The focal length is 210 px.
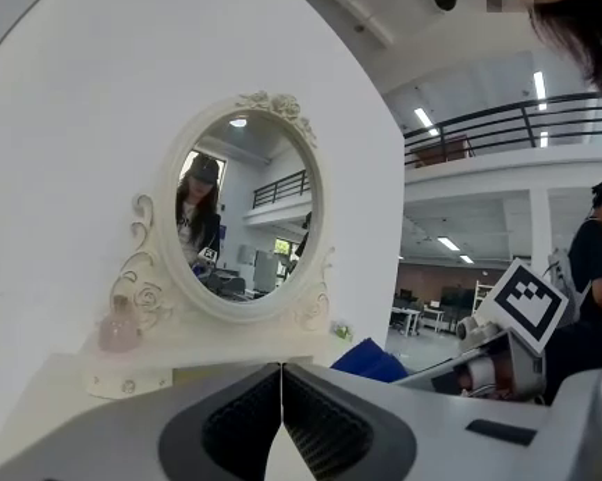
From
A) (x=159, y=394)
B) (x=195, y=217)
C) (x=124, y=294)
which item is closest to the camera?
(x=159, y=394)

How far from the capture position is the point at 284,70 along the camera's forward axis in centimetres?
64.6

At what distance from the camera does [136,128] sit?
1.287ft

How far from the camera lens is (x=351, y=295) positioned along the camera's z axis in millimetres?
830

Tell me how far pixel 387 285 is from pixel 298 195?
2.258ft

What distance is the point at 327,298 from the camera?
73.1 centimetres

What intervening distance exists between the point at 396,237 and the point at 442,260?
518.2 cm

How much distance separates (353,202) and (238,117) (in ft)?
1.745

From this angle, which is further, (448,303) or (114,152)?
(448,303)

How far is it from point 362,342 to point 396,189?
1.143 metres

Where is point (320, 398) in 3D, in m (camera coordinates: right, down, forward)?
(0.009, 0.062, 0.070)

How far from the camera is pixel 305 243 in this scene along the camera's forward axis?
0.740m

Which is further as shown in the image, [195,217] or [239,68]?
[239,68]

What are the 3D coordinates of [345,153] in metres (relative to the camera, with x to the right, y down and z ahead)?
(0.182, -0.354, 0.824)

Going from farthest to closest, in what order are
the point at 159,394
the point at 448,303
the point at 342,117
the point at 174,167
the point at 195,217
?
1. the point at 448,303
2. the point at 342,117
3. the point at 195,217
4. the point at 174,167
5. the point at 159,394

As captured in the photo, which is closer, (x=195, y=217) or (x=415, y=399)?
(x=415, y=399)

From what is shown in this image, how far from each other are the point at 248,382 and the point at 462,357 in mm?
161

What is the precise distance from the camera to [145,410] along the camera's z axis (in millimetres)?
47

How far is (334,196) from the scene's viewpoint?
2.498ft

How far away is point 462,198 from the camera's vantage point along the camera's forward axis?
8.270 ft

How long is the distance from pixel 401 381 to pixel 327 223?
610 mm

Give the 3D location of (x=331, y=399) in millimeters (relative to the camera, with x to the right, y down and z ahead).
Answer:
(12, 59, 65)

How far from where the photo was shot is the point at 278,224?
674 millimetres
